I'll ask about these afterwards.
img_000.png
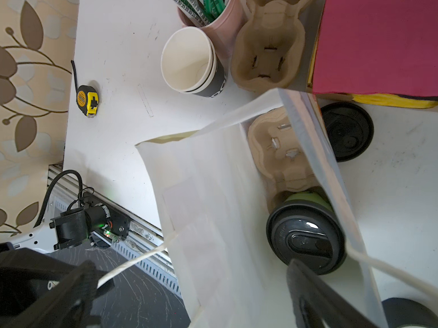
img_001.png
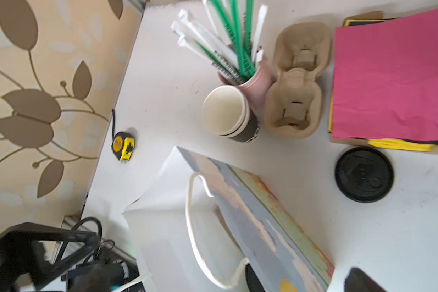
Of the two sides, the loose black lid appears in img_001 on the right.
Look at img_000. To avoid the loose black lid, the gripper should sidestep left.
